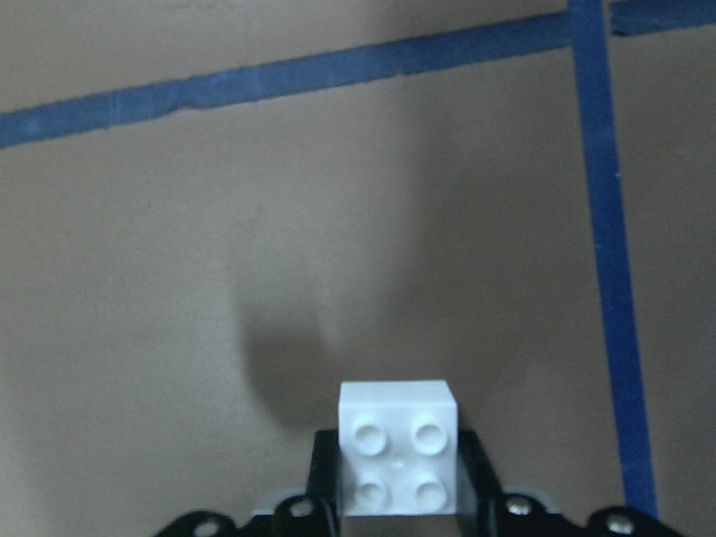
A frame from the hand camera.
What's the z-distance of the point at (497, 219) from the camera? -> 168 millimeters
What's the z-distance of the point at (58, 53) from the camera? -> 167 millimeters
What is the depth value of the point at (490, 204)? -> 168 millimeters
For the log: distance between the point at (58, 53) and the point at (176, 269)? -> 79 millimeters
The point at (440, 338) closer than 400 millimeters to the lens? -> yes
